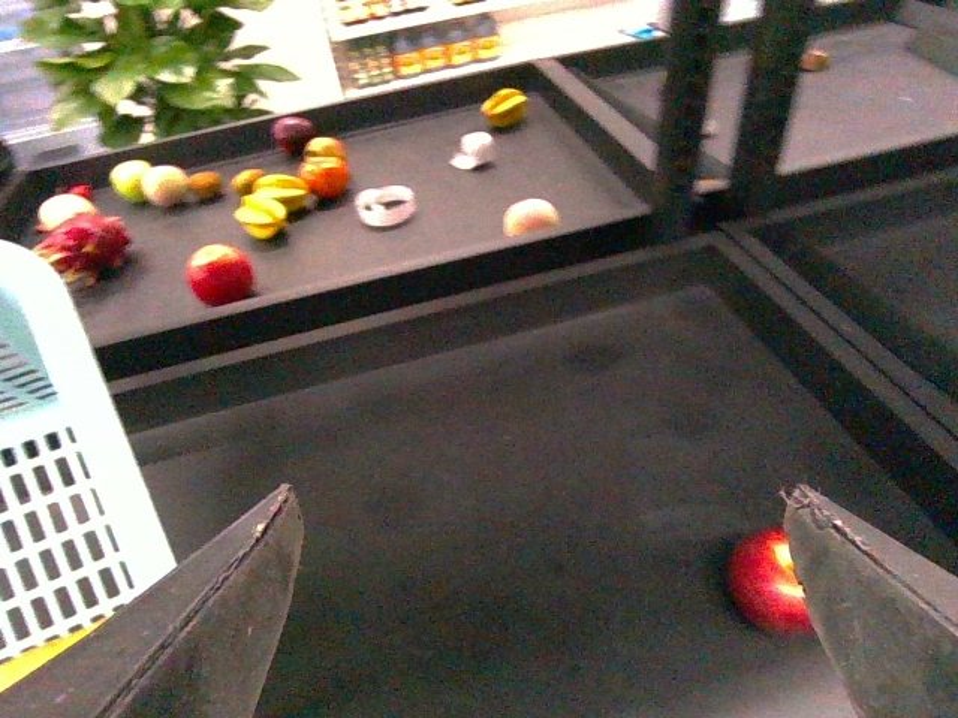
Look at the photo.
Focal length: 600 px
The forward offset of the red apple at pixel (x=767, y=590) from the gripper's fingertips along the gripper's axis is 0.232 m.
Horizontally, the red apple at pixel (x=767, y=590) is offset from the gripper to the right.
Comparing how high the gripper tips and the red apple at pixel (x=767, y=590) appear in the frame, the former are higher.
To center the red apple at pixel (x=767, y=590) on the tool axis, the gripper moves 0.212 m to the right and 0.307 m down.
